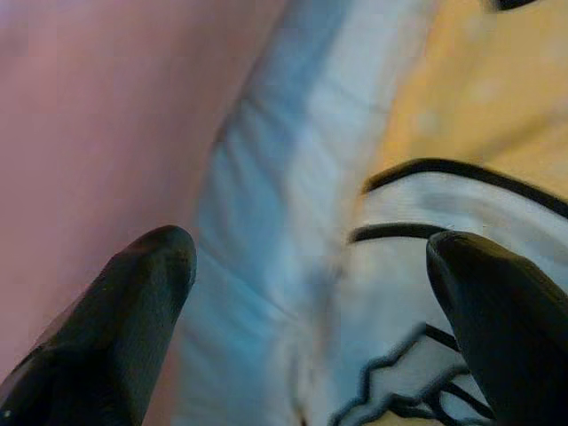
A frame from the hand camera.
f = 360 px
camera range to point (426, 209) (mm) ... 154
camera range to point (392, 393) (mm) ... 157
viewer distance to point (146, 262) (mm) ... 77
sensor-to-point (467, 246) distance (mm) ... 85
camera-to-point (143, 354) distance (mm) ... 70
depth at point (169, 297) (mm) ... 84
